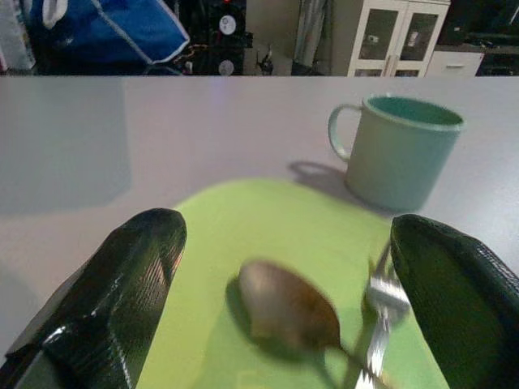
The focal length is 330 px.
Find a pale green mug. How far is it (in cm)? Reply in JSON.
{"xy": [406, 137], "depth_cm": 25.5}
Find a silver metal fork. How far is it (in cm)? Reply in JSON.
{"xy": [386, 297], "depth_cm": 19.1}
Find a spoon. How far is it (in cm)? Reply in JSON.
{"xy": [289, 312], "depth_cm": 17.2}
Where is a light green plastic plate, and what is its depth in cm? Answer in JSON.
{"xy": [287, 223], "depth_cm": 24.5}
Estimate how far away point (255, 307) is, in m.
0.173
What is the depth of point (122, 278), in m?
0.064
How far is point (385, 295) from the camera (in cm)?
19.2
